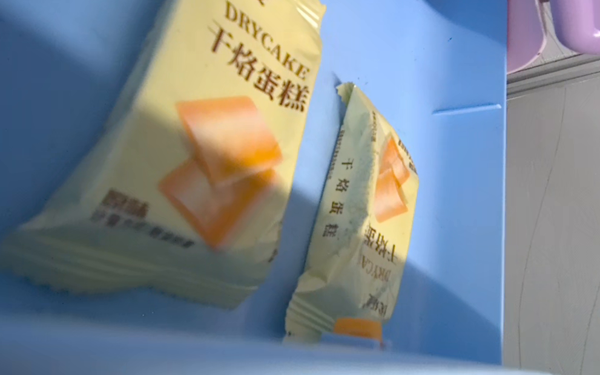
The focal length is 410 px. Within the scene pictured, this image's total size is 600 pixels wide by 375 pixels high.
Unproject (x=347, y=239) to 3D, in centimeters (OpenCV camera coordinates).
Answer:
(1.5, 1.5, 12.5)

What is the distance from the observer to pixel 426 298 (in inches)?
6.61

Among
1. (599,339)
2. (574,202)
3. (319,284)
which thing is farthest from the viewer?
(574,202)

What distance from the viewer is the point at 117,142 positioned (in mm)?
75

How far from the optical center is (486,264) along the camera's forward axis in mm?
161

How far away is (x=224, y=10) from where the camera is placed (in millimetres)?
91

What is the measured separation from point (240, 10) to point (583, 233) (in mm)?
627

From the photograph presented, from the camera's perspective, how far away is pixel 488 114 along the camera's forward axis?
0.174 meters

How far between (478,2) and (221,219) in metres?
0.170

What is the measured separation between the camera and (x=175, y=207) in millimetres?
83

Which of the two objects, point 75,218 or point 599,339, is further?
point 599,339

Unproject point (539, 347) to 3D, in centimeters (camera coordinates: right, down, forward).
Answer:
(33.3, 20.9, 53.0)

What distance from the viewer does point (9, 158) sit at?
0.248 feet

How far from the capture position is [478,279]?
16.1cm

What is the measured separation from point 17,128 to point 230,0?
47mm

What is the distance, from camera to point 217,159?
90 millimetres

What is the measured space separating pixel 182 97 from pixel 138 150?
1.3cm

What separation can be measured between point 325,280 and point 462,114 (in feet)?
0.350

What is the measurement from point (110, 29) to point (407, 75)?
0.134 metres

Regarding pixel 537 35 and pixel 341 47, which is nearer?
pixel 341 47

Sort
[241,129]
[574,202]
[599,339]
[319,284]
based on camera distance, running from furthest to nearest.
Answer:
[574,202] > [599,339] > [319,284] > [241,129]

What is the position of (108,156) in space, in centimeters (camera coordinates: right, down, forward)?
(-3.2, -0.5, 7.4)

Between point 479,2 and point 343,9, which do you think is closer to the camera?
point 343,9
